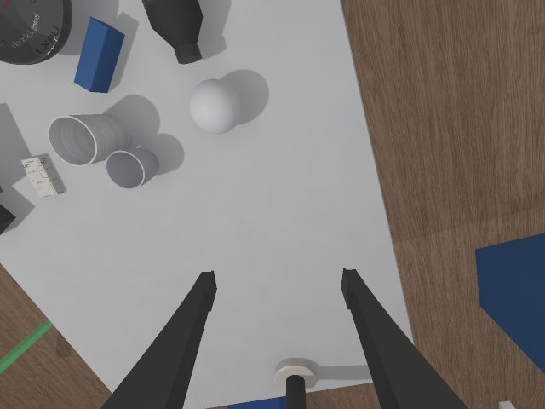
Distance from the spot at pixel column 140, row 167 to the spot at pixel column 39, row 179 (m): 0.171
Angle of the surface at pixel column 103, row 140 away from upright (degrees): 0
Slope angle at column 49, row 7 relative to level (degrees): 0
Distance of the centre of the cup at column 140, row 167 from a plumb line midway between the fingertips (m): 0.222
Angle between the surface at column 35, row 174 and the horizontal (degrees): 0
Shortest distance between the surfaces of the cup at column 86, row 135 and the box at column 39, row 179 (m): 0.094
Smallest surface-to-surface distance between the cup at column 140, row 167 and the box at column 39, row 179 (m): 0.136
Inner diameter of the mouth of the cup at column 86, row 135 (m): 0.059
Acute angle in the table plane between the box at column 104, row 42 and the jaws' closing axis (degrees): 57
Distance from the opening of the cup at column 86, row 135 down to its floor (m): 0.068
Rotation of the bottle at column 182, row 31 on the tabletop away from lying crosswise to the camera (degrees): 75
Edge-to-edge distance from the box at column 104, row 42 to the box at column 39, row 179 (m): 0.150
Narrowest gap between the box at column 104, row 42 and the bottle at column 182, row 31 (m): 0.053
